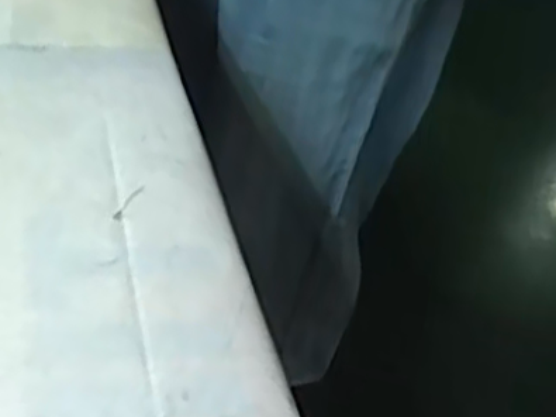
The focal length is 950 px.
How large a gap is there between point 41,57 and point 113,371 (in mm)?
216

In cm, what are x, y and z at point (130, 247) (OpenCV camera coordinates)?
(-6.2, 1.6, 39.7)

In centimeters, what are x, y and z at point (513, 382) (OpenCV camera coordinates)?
(44.1, 32.8, 182.8)

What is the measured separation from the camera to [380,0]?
819 mm

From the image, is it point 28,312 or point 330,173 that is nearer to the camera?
point 28,312

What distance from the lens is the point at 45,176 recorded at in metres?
0.421

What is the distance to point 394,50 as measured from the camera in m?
0.864

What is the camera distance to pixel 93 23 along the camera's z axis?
0.550 metres

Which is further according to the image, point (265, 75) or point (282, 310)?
point (282, 310)

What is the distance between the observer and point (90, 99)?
0.478 meters

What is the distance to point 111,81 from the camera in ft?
1.621

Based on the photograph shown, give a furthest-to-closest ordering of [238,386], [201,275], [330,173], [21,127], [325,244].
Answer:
[325,244]
[330,173]
[21,127]
[201,275]
[238,386]

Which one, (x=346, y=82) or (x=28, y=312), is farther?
(x=346, y=82)

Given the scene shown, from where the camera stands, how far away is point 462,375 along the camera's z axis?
6.095 feet

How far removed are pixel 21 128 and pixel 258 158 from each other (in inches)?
21.60

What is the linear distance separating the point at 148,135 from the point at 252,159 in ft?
1.742

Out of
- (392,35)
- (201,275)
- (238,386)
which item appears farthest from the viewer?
(392,35)

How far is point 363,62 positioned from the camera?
0.844m

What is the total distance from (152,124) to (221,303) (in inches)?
4.69

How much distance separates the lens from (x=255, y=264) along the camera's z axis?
3.662ft

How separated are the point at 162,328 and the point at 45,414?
6.1 centimetres

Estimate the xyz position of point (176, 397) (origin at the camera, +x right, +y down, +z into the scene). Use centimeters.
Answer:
(-3.7, 6.8, 33.9)

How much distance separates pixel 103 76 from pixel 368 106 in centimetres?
42.8
